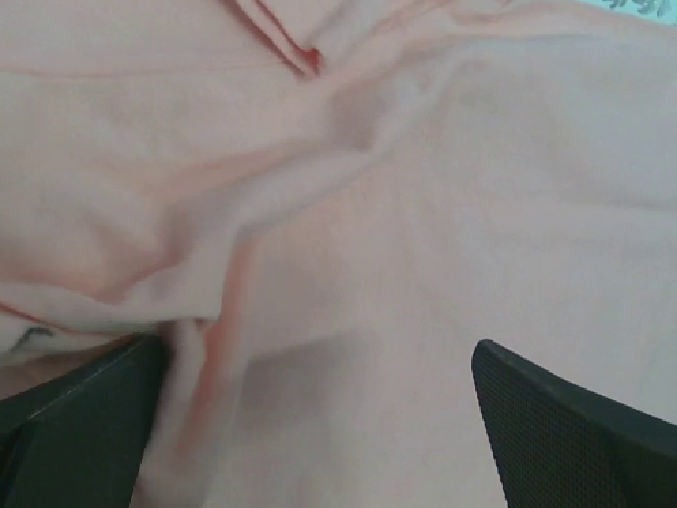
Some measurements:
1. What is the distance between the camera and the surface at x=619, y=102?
Seen from the camera, the surface at x=619, y=102 lies at a depth of 28.3 cm.
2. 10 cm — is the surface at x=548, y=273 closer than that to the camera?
no
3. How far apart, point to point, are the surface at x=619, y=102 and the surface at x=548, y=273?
Measured in 3D, the distance from the surface at x=619, y=102 to the surface at x=548, y=273 is 10.5 cm.
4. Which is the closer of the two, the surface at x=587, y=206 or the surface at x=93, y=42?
Of the surface at x=93, y=42 and the surface at x=587, y=206, the one nearer the lens is the surface at x=93, y=42.
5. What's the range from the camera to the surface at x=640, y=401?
The depth of the surface at x=640, y=401 is 28.5 cm.
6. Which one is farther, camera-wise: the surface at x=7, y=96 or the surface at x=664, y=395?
When the surface at x=7, y=96 and the surface at x=664, y=395 are compared by camera distance, the farther is the surface at x=664, y=395.
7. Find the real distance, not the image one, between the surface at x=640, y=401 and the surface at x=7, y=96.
The surface at x=640, y=401 and the surface at x=7, y=96 sit about 31.3 cm from each other.
